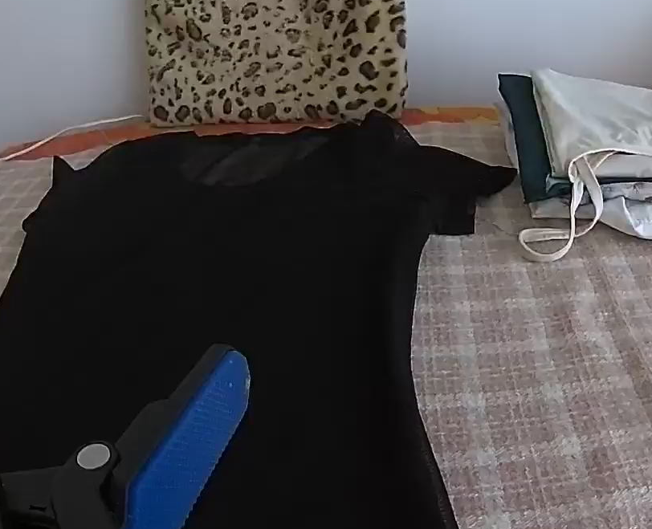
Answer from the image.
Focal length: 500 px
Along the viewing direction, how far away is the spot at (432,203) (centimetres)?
40.0
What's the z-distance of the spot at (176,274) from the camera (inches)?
15.3
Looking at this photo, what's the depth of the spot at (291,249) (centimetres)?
39.9
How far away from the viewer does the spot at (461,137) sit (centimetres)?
53.5
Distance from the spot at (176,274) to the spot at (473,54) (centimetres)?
50.7
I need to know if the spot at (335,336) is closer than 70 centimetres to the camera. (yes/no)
yes
